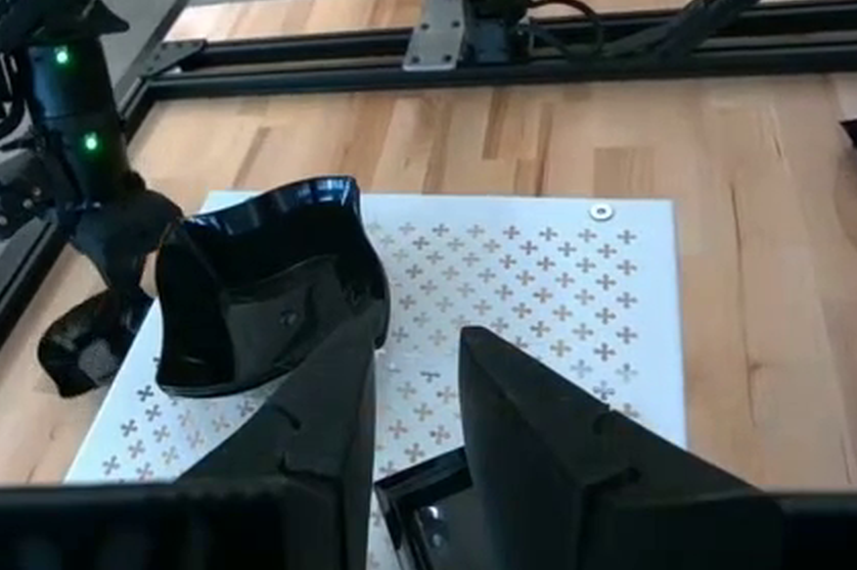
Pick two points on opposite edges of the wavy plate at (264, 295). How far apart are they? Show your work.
Physical size ~ 8.7 cm
Edges: (162, 323), (374, 252)
Apparent size = sqrt((374 - 162)**2 + (323 - 252)**2) = 224 px
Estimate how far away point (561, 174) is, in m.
0.52
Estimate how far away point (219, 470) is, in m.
0.06
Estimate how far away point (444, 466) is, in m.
0.22
